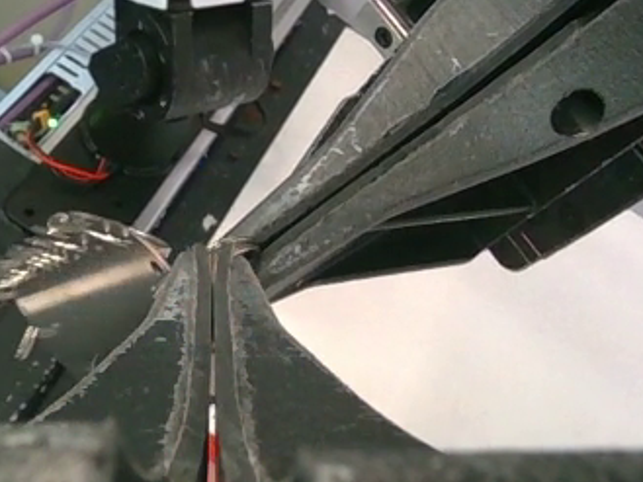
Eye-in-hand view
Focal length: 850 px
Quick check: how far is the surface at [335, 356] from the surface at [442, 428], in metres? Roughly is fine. ~0.08 metres
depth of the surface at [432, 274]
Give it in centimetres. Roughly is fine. ~62 centimetres
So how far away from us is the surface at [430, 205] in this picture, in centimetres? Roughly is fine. ~18 centimetres
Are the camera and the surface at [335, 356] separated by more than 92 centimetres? No
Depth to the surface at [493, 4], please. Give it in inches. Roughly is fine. ~6 inches
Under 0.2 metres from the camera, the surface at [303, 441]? Yes
